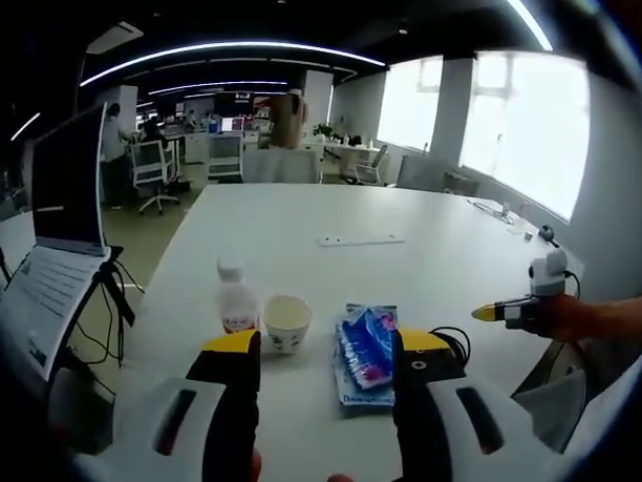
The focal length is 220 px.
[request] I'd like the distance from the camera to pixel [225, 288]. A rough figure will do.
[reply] 10 in
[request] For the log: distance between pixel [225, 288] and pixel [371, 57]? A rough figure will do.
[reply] 213 in
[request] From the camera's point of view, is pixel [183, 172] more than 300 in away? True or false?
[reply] False
